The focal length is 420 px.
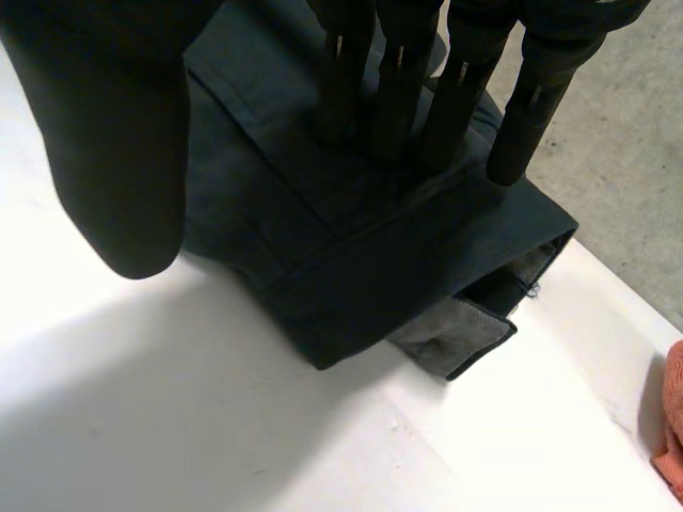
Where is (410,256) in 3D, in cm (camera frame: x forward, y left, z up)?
(15.0, -2.6, -0.1)

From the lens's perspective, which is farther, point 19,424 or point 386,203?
point 386,203

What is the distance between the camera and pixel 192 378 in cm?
14.0

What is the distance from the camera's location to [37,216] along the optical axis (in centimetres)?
15.2

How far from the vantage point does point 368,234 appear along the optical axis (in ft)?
0.495

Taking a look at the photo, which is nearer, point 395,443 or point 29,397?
point 29,397

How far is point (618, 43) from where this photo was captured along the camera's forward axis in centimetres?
53.7

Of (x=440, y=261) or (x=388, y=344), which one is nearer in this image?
(x=440, y=261)

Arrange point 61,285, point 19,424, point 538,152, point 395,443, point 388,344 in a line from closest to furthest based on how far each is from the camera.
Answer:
point 19,424 < point 61,285 < point 395,443 < point 388,344 < point 538,152

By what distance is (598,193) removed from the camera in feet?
1.922

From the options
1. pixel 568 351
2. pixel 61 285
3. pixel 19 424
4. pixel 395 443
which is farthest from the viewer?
pixel 568 351

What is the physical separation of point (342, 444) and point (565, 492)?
12.6 centimetres

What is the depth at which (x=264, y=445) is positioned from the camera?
138mm

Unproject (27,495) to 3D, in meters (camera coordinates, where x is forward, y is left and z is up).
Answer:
(0.099, 0.074, -0.058)

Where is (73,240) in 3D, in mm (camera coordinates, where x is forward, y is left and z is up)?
(153, 97, 4)

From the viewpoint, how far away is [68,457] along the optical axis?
108mm

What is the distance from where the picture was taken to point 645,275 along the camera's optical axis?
0.575 meters

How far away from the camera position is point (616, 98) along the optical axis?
550mm

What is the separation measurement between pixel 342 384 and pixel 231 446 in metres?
0.055

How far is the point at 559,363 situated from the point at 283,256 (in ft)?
0.763

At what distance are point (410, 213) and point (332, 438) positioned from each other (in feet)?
0.284

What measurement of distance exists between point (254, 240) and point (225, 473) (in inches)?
3.12

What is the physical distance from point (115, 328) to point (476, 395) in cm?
17.1
